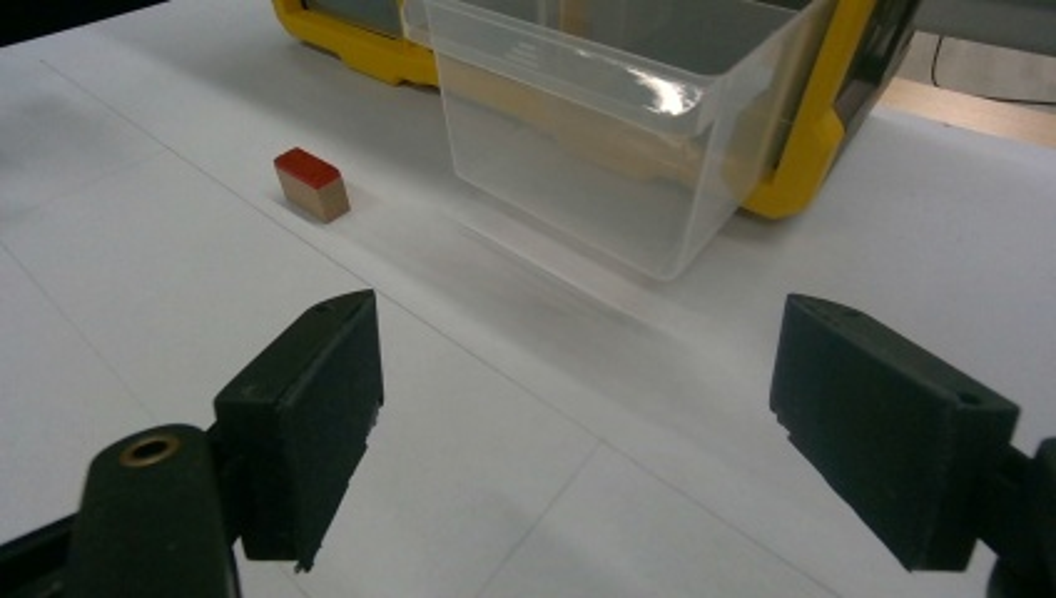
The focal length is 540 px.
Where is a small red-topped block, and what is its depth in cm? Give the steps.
Position in the image: (310, 180)
Opposite edges: (275, 160), (346, 205)
Size in pixels = sqrt((346 - 275)**2 + (205 - 160)**2) = 84 px
Physical size ~ 4.1 cm
Depth = focal length * physical size / size in pixels = 540 * 4.1 / 84 = 26.4 cm
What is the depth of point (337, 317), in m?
0.087
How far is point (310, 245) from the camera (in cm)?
25.5
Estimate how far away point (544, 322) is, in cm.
22.1
